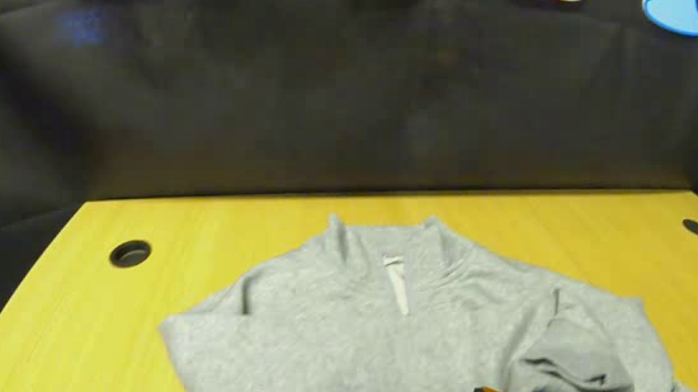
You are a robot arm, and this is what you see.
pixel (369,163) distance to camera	52.6 cm
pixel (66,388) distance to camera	24.3 cm
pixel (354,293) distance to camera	36.2 cm
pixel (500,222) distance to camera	49.6 cm
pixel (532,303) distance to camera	31.1 cm
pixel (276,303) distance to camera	33.7 cm
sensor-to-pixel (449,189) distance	57.3 cm
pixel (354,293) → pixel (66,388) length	28.4 cm
